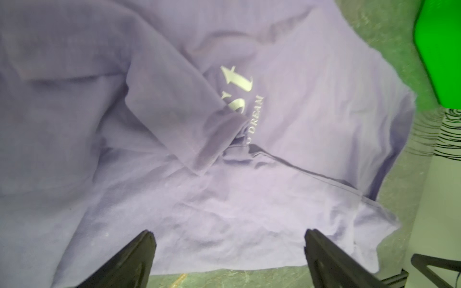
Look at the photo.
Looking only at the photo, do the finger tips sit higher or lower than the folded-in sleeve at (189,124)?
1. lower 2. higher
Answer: 1
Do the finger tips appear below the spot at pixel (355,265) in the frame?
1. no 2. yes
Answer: 1
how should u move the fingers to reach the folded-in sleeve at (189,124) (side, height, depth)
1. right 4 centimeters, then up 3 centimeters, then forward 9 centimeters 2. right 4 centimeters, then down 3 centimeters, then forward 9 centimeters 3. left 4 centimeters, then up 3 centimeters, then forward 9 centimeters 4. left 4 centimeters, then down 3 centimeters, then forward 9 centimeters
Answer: 3
